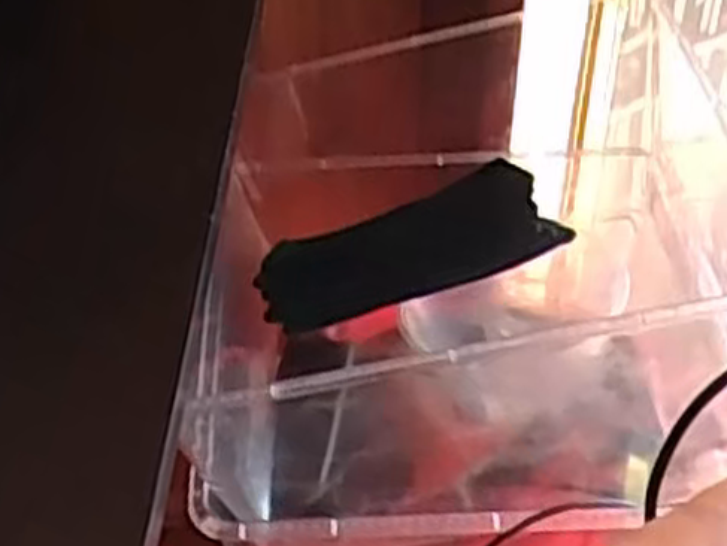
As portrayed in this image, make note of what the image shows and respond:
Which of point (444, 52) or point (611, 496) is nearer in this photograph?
point (611, 496)

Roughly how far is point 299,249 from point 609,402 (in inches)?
9.00

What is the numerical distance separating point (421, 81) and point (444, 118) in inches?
1.49

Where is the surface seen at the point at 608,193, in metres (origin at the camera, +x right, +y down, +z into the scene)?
(0.161, -0.053, 0.742)

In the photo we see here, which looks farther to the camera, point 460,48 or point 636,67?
point 636,67

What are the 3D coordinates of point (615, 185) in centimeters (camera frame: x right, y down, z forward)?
(16.6, -5.8, 74.2)

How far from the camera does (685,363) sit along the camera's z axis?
2.004 ft

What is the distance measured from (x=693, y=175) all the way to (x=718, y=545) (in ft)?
1.573

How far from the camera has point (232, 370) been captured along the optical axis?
0.698 meters

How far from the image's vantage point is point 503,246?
72.1cm

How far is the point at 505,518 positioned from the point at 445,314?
0.671 ft

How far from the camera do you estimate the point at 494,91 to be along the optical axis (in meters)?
0.721

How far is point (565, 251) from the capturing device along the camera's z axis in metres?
0.725

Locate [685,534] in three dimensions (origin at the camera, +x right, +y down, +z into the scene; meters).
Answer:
(0.091, 0.074, 0.320)

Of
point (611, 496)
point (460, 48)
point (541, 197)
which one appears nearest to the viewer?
point (611, 496)

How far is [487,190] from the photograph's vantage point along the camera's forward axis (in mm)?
725

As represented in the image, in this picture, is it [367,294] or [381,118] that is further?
[381,118]

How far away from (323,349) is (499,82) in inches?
8.14

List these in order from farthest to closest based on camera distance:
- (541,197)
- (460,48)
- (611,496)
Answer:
(541,197)
(460,48)
(611,496)

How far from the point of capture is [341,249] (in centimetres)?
74.5

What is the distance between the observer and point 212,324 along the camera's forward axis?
0.639m

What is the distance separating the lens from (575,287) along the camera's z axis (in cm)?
72.6

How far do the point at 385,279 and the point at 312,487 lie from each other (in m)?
0.149
